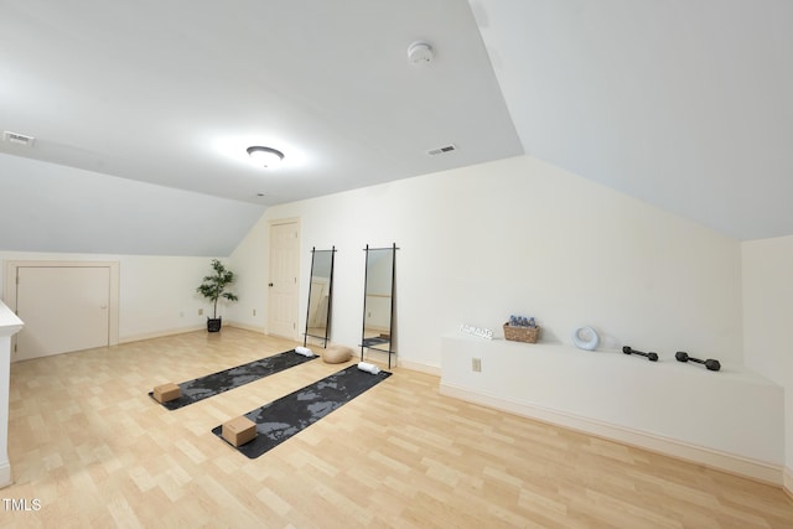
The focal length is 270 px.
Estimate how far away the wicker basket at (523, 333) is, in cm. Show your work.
Endpoints: (503, 332), (539, 335)
True span ≈ 35.4 cm
Span in pixels = sqrt((539 - 503)^2 + (335 - 332)^2) = 36 px
Depth = focal length * true span / span in pixels = 270 * 35.4 / 36 = 265.5 cm
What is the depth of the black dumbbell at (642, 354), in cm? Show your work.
Endpoints: (621, 349), (658, 358)
True span ≈ 31.2 cm
Span in pixels = sqrt((658 - 621)^2 + (358 - 349)^2) = 38 px
Depth = focal length * true span / span in pixels = 270 * 31.2 / 38 = 221.7 cm
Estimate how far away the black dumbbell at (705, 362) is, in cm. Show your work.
Endpoints: (674, 355), (721, 367)
True span ≈ 35.3 cm
Span in pixels = sqrt((721 - 674)^2 + (367 - 355)^2) = 49 px
Depth = focal length * true span / span in pixels = 270 * 35.3 / 49 = 194.5 cm
